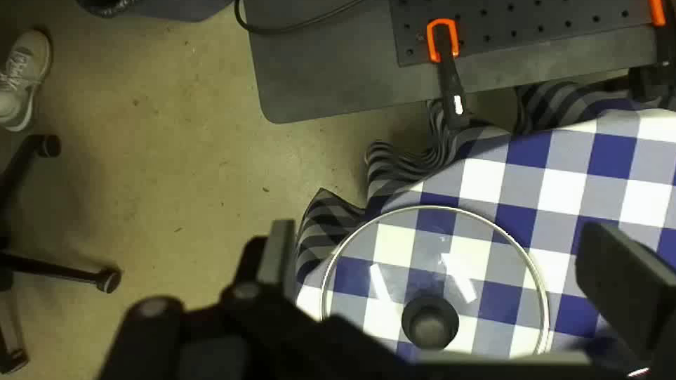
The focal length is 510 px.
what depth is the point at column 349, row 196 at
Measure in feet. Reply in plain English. The estimated depth of the point at column 349, row 196 from the camera is 4.8 ft.
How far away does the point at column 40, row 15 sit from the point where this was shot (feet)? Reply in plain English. The point at column 40, row 15 lies at roughly 5.1 ft from the camera.
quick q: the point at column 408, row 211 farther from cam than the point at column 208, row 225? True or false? False
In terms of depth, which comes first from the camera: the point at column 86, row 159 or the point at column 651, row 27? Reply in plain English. The point at column 86, row 159 and the point at column 651, row 27 differ in depth, and the closer of them is the point at column 651, row 27.
